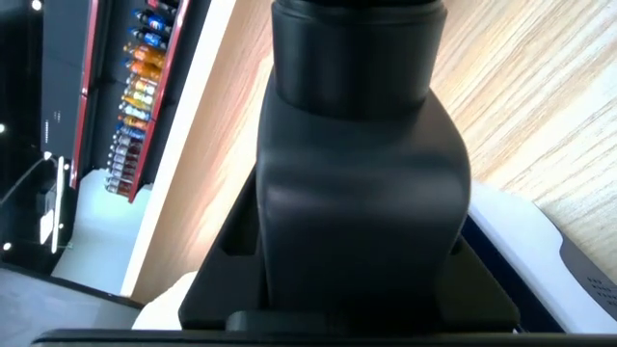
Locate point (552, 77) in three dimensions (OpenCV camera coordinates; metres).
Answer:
(0.130, -0.051, 0.168)

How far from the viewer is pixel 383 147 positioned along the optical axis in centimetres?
5.7

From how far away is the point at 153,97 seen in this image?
1840 mm

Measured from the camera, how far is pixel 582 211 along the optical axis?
5.38 inches

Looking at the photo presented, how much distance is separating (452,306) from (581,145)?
0.128 meters

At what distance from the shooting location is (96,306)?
544 millimetres

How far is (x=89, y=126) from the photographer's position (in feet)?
6.333

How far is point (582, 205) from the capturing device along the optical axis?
0.137 metres

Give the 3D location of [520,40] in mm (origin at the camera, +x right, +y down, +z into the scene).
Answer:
(130, -82, 194)

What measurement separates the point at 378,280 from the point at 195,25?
6.361ft

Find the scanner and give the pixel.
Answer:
[541,260]

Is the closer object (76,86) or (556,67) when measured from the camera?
(556,67)

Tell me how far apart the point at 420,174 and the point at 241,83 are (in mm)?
386

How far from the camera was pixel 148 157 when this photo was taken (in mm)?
2058

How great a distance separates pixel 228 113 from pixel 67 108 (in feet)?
7.096

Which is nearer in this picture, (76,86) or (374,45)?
(374,45)

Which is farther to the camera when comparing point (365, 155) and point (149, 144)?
point (149, 144)

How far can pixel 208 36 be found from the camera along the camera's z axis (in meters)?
0.276
